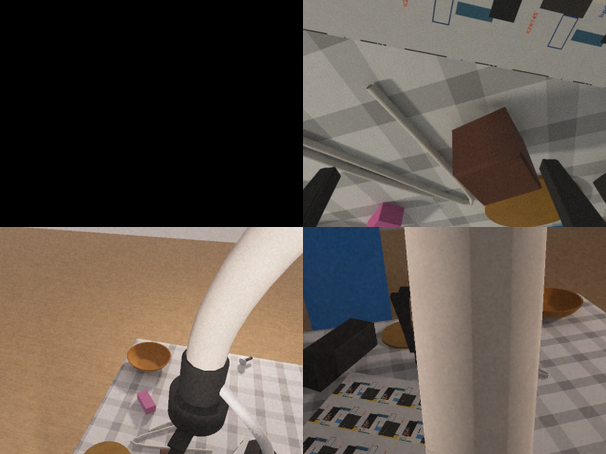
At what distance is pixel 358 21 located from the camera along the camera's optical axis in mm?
81

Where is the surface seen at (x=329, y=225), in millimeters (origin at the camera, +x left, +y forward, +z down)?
(138, 225, 124)

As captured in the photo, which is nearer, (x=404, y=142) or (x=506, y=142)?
(x=506, y=142)

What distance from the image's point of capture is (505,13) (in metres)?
0.080

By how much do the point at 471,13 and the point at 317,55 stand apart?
81mm

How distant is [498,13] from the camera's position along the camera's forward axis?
0.262 feet

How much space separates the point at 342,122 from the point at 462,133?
0.078 metres

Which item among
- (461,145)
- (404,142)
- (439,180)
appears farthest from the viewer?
(439,180)

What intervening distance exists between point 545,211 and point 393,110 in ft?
0.609

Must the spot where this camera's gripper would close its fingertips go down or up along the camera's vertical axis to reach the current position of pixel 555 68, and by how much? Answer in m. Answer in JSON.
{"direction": "up", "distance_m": 0.049}

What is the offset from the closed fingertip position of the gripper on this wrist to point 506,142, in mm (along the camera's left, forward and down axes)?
(-35, 1, -13)

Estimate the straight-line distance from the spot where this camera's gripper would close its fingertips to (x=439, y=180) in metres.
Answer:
0.078

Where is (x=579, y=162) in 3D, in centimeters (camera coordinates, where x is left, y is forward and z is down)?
(-10.0, 16.4, 4.0)

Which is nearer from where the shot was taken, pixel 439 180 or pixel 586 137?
pixel 586 137

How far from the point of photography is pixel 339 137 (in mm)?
141

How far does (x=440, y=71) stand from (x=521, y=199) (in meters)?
0.147

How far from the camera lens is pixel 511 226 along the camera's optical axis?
226 millimetres

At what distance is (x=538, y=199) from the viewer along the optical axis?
19.1 centimetres

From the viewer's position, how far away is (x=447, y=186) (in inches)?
7.15

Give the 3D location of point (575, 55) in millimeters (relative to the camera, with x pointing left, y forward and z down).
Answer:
(-54, 91, -26)

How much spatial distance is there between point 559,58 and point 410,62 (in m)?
0.073

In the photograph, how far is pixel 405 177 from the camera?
0.169 meters

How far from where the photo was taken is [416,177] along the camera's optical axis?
0.564 ft

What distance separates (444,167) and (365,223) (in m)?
0.139

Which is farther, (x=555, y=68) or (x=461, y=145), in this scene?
(x=461, y=145)

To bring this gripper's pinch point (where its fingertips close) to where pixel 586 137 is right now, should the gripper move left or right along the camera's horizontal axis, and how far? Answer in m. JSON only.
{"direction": "right", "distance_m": 0.103}

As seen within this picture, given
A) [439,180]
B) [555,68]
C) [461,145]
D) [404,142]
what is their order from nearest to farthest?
[555,68]
[461,145]
[404,142]
[439,180]
